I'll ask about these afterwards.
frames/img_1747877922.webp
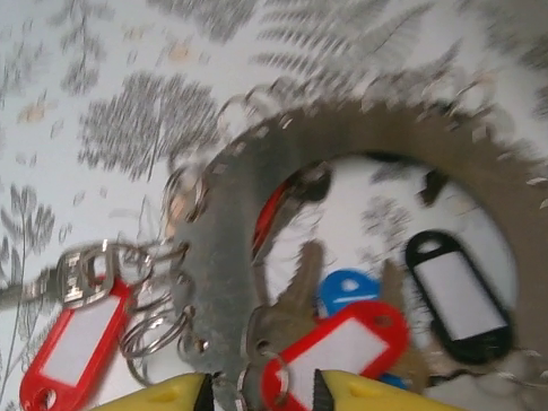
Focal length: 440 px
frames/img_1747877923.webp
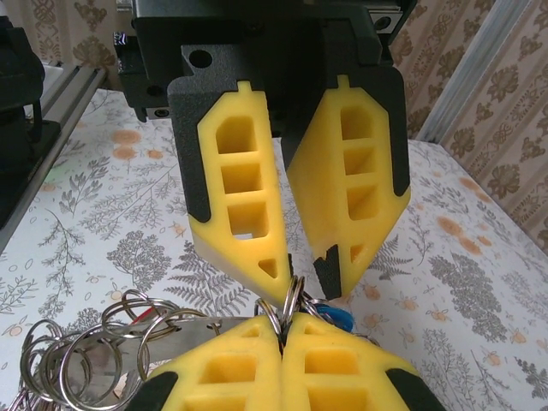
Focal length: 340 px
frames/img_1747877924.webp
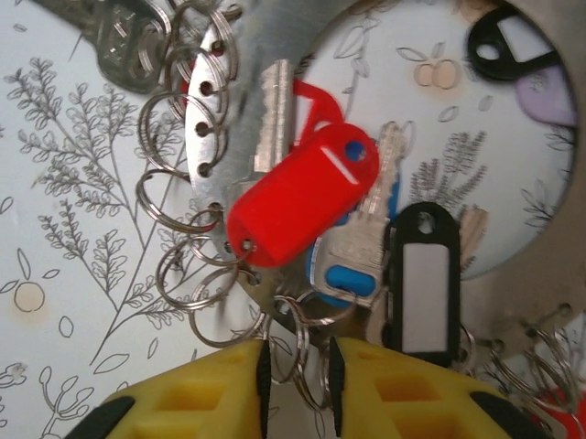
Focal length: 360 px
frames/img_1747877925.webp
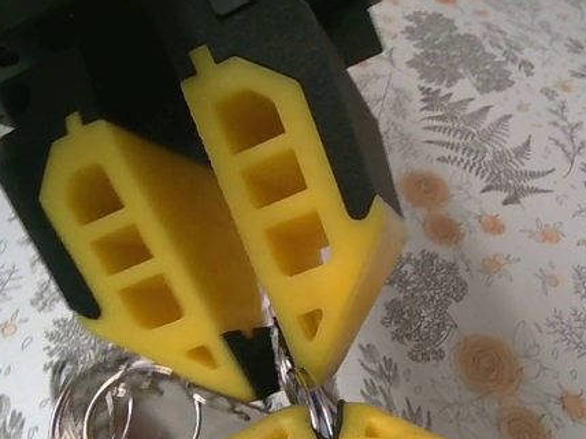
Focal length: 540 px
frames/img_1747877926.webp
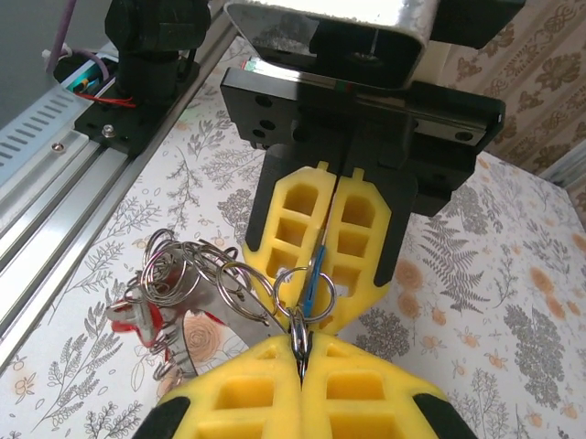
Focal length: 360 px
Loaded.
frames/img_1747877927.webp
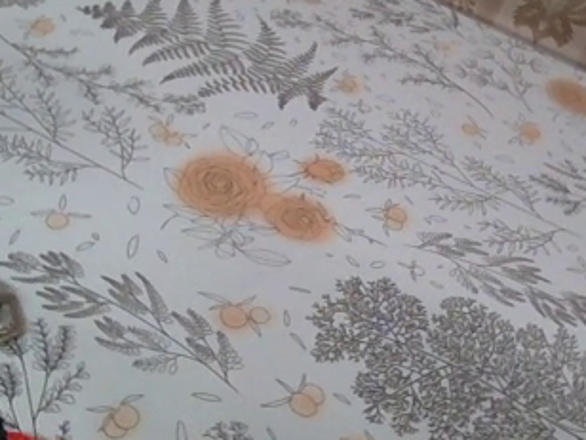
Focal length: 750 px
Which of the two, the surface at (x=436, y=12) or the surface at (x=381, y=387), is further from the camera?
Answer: the surface at (x=436, y=12)
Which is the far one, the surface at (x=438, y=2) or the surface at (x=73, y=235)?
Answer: the surface at (x=438, y=2)
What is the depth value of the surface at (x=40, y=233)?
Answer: 13 inches
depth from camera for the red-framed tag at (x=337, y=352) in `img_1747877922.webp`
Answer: 5 inches
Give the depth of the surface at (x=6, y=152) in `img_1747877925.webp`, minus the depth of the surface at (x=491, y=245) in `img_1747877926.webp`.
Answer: -16 inches
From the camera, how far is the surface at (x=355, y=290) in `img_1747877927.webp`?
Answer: 13 inches
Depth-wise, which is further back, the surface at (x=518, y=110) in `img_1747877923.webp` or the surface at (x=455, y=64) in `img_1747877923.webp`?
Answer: the surface at (x=455, y=64) in `img_1747877923.webp`
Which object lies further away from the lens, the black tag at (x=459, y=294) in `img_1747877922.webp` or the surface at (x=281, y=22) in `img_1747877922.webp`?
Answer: the surface at (x=281, y=22) in `img_1747877922.webp`
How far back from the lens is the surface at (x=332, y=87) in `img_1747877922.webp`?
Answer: 8 inches
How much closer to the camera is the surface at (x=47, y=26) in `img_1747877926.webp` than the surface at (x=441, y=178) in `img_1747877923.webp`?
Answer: 7 inches
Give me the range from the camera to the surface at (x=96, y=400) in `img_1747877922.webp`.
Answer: 5 inches
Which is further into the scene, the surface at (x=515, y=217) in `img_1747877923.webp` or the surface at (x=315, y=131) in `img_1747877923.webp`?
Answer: the surface at (x=515, y=217) in `img_1747877923.webp`
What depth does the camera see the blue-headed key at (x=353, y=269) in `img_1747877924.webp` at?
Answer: 4 inches
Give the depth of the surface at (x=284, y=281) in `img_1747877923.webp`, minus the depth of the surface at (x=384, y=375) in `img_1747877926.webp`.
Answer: 1 inch
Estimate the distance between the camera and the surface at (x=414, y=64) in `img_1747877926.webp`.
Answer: 3 inches
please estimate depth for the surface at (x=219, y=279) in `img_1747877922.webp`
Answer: 6 inches
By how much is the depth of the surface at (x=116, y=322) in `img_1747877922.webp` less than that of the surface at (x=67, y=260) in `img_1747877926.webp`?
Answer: 6 inches
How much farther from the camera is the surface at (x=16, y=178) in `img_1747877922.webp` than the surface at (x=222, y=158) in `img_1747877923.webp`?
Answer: 3 inches
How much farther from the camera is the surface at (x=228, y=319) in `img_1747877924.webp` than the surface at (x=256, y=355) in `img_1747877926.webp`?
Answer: 1 inch
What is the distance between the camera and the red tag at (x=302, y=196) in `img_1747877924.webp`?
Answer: 4 inches
